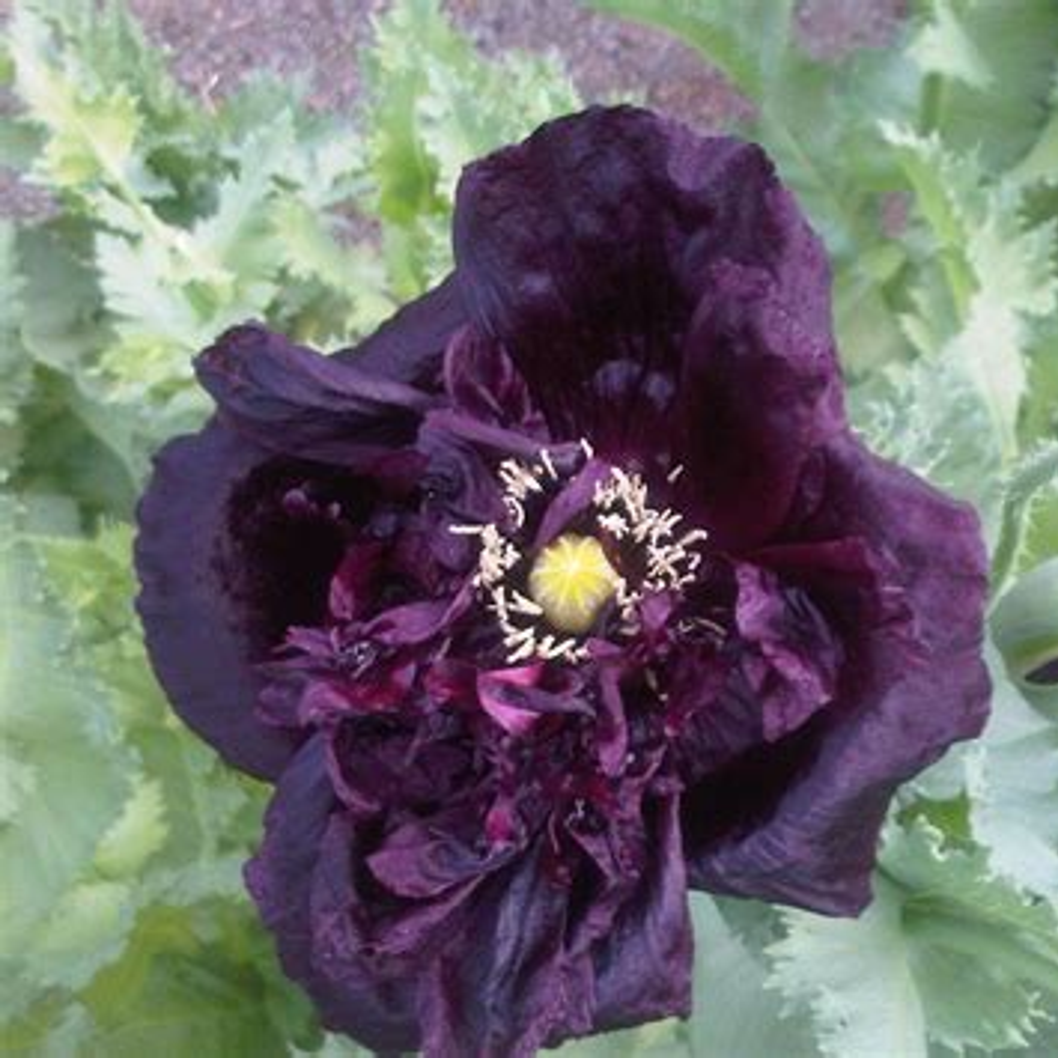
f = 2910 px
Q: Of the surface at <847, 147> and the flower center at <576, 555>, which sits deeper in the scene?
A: the surface at <847, 147>
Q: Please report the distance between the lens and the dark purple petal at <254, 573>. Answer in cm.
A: about 35.4 cm
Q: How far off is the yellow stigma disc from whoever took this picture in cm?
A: about 34.3 cm
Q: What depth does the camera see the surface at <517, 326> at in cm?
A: about 35.2 cm
